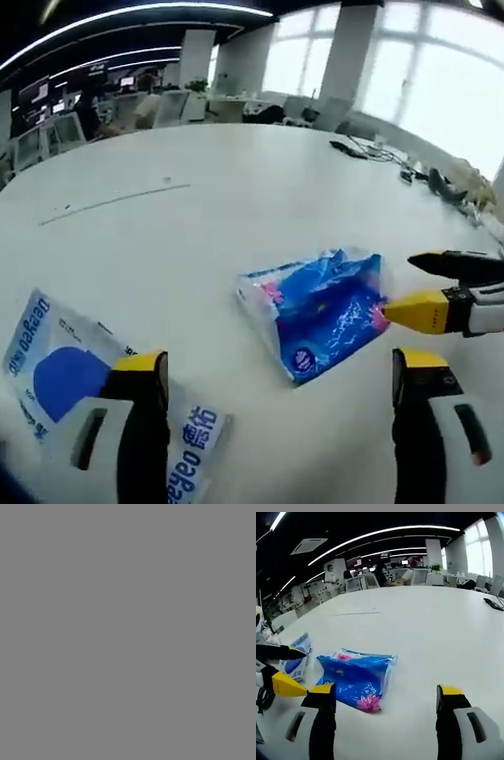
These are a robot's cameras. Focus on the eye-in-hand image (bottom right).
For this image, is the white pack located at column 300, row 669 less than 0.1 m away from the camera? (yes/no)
No.
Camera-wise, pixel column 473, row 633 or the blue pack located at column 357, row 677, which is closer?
The blue pack located at column 357, row 677.
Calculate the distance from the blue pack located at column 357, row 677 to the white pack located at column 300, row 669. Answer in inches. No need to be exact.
6 in.
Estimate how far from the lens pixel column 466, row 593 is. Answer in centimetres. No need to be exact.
53 cm.
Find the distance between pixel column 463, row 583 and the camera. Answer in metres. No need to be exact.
1.58 m.
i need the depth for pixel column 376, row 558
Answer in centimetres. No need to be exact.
270 cm.
